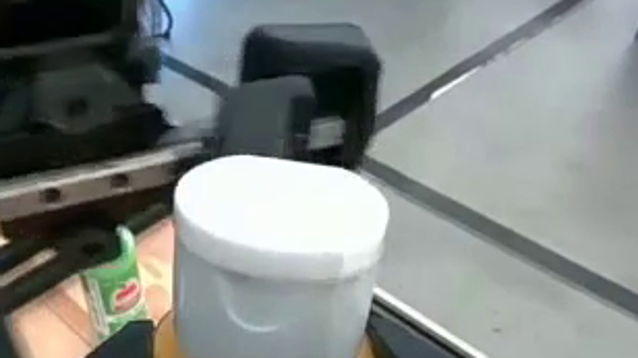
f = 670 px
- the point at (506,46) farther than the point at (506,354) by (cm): 125
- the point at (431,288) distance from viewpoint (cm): 186
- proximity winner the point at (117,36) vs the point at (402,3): point at (117,36)
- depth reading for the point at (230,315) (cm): 8
